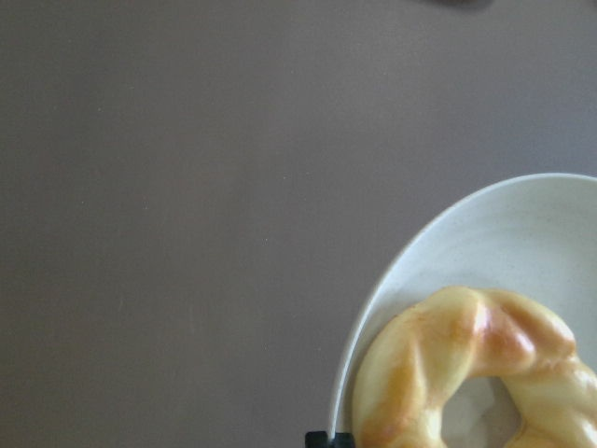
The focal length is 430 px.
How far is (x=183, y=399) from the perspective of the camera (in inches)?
10.09

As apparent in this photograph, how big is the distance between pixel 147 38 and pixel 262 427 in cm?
25.8

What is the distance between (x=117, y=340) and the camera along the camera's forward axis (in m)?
0.254

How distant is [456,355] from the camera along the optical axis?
151 millimetres

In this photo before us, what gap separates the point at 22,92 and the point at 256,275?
0.181 meters

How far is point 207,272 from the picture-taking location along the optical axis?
0.270 metres

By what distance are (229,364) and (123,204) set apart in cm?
11.7

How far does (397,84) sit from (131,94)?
7.32 inches

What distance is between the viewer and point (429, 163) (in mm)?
315

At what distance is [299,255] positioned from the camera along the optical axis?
28.5cm

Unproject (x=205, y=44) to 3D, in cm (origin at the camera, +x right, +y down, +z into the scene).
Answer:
(-6.3, -12.3, 29.3)

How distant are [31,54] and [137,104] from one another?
0.229 feet

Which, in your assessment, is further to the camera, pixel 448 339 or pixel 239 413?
pixel 239 413

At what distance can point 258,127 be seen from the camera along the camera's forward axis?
0.292 m

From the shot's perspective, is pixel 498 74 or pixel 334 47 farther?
pixel 498 74

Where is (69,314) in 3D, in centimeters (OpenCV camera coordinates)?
(-13.2, 5.1, 25.0)

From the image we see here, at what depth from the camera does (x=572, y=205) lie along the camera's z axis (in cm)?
19.3

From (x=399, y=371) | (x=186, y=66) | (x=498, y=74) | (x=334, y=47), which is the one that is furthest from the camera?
(x=498, y=74)

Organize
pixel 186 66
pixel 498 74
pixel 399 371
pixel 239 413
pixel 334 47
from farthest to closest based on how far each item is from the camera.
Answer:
pixel 498 74 → pixel 334 47 → pixel 186 66 → pixel 239 413 → pixel 399 371

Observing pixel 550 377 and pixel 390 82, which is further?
pixel 390 82

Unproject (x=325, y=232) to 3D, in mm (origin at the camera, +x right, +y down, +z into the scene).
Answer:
(18, 4, 291)

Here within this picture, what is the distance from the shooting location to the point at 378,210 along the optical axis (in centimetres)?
30.1

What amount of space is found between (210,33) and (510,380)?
270 millimetres
